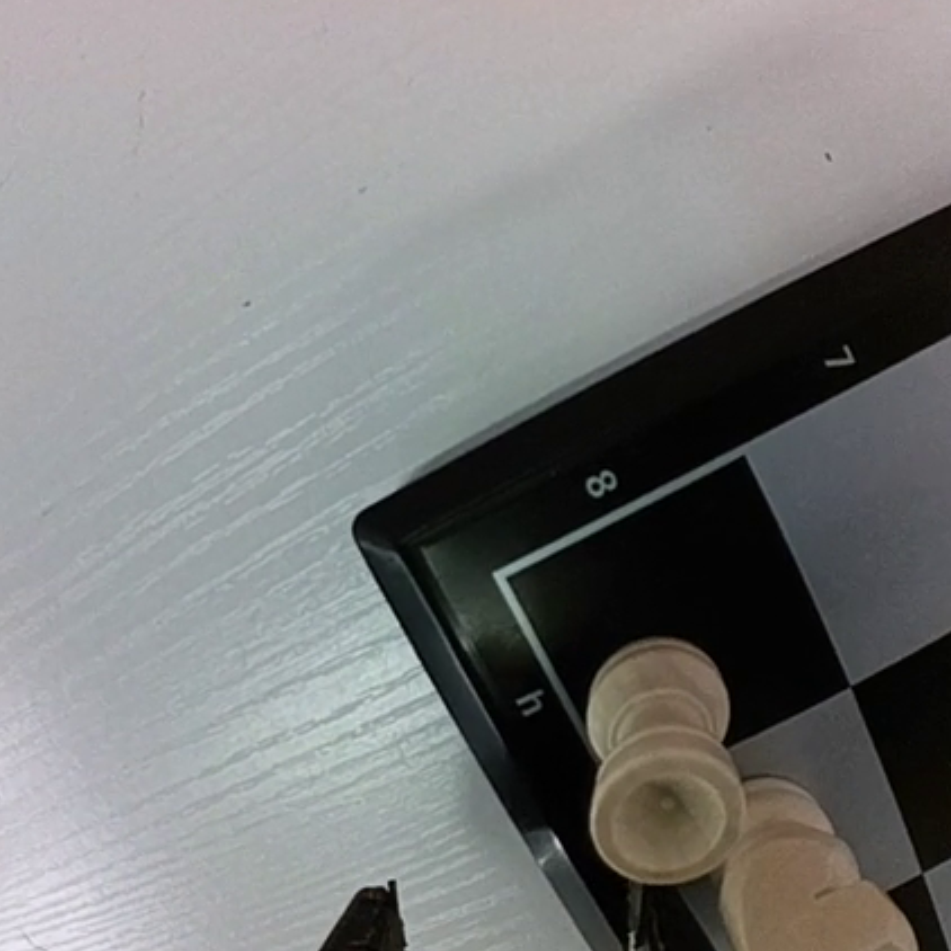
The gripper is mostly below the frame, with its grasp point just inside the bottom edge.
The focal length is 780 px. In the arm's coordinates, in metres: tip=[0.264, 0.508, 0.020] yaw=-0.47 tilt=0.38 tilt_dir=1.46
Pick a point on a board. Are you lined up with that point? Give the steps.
Board: pixel (934, 490)
Going straight down, the gripper lands at: (528, 851)
Offset right in the picture ≈ 0.052 m
Offset up in the picture ≈ 0.057 m
Picture right, in the arm's axes = (cos(yaw), sin(yaw)) = (cos(-0.47), sin(-0.47)) = (0.892, -0.453)
Picture up, in the arm's axes = (-sin(yaw), cos(yaw)) = (0.453, 0.892)
Move = offset right × picture right + offset up × picture up = 0.052 × (0.892, -0.453) + 0.057 × (0.453, 0.892) = (0.072, 0.027) m
Goal = tip + move = (0.264, 0.508) + (0.072, 0.027) = (0.336, 0.535) m
Length of the move = √(0.072² + 0.027²) = 0.077 m
Lined up (within 0.02 m)? 0.077 ≥ 0.02, so no
